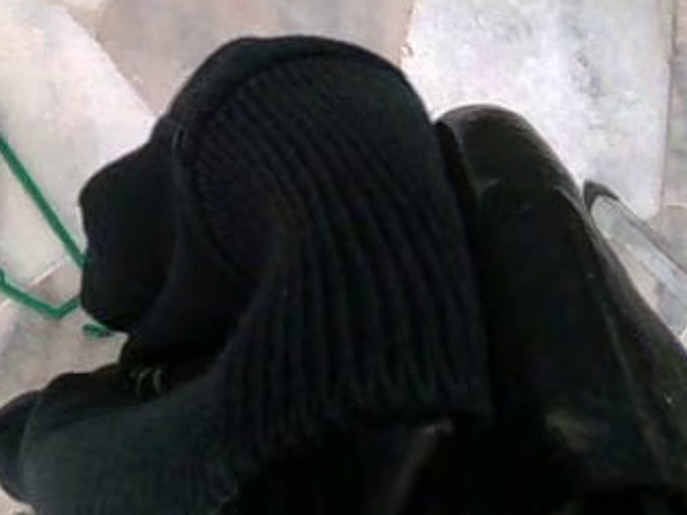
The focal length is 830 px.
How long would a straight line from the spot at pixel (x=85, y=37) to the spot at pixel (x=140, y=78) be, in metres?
About 0.059 metres.
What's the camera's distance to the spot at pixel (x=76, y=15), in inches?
It's about 27.6 inches away.
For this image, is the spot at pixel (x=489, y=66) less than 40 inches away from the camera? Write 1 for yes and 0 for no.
1
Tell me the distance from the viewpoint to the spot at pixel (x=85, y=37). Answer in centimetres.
The camera is 70.0 centimetres from the spot at pixel (x=85, y=37).
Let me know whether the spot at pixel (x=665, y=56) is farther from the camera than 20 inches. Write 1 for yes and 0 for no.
1
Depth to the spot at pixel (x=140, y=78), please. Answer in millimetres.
About 707 millimetres from the camera.
